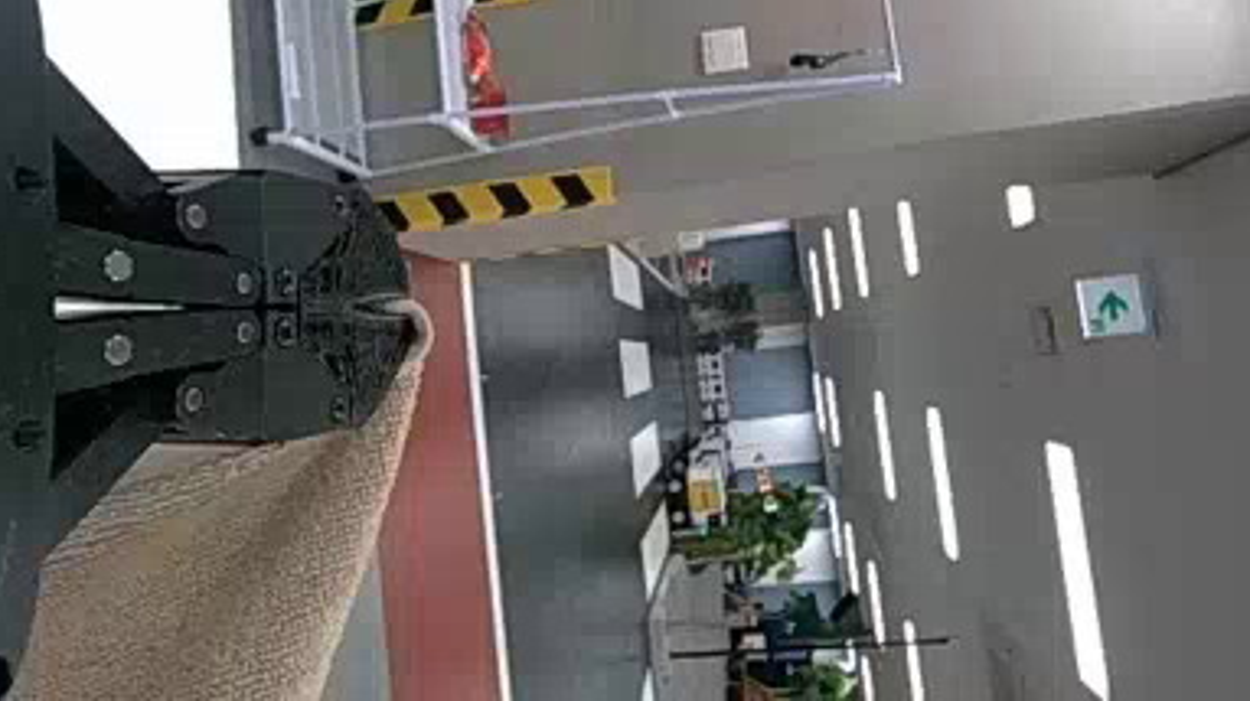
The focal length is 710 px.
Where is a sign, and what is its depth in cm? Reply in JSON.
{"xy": [1114, 314], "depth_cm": 265.7}
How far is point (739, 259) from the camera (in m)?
10.369
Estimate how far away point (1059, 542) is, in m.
3.818
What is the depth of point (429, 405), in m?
2.518
